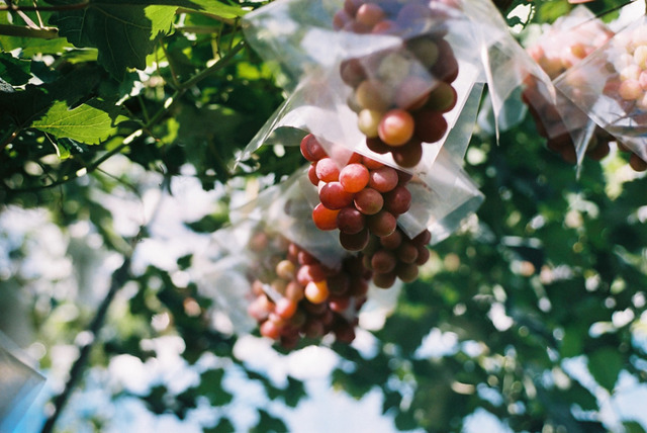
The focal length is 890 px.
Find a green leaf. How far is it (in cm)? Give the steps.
Pixel: (79, 122)
Edge pixels: (31, 123), (126, 119)
Span in pixels = sqrt((126 - 31)**2 + (123 - 119)**2) = 95 px
Physical span ~ 7.9 cm
Distance = focal length * physical span / span in pixels = 890 * 7.9 / 95 = 74.0 cm
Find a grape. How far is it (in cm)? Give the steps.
Pixel: (396, 127)
Edge pixels: (386, 144), (406, 111)
Span in pixels = sqrt((406 - 386)**2 + (144 - 111)**2) = 39 px
Physical span ~ 2.5 cm
Distance = focal length * physical span / span in pixels = 890 * 2.5 / 39 = 57.1 cm
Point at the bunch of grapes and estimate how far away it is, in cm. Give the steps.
Pixel: (366, 211)
Edge pixels: (307, 135), (414, 278)
Span in pixels = sqrt((414 - 307)**2 + (278 - 135)**2) = 179 px
Physical span ~ 13.2 cm
Distance = focal length * physical span / span in pixels = 890 * 13.2 / 179 = 65.6 cm
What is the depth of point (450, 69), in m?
0.610
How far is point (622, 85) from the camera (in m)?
0.714
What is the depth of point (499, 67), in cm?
65.0
